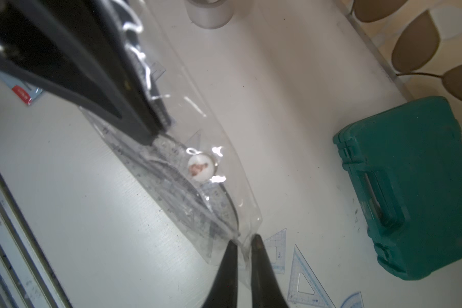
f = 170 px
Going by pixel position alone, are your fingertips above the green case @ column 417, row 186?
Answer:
No.
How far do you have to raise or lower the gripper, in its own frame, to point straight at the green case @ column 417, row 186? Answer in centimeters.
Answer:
Down by 8.3 centimeters.
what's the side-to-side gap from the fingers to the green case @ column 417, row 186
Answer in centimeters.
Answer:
Right by 28.1 centimeters.
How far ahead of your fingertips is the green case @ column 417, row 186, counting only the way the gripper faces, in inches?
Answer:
6.4 inches.
